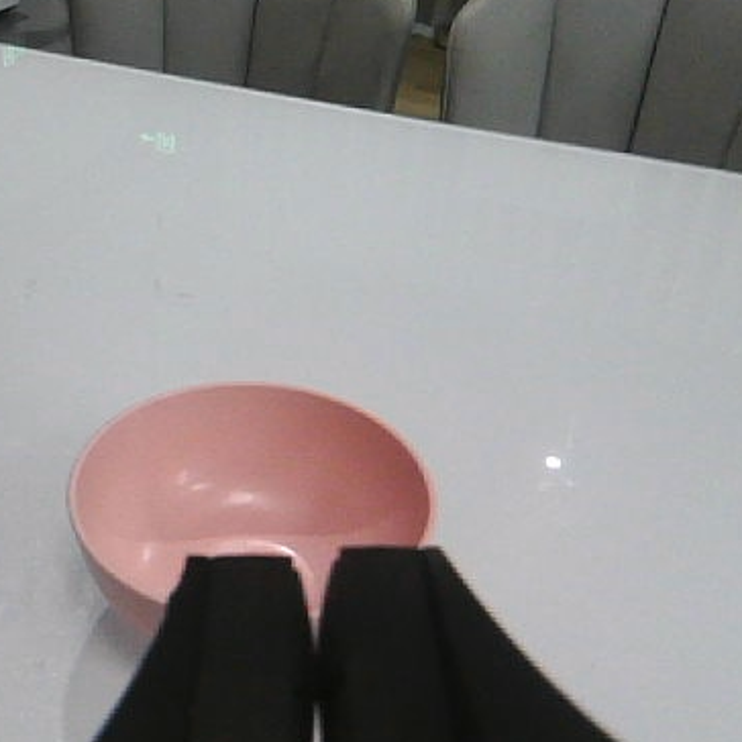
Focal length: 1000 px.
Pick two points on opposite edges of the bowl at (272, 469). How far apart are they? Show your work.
Physical span ≈ 13.1 cm
Edge pixels: (72, 517), (428, 486)
Span in the image = √((428 − 72)² + (517 − 486)²) = 357 px
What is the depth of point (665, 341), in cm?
59.6
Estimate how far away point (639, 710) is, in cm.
36.6
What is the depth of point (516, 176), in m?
0.798
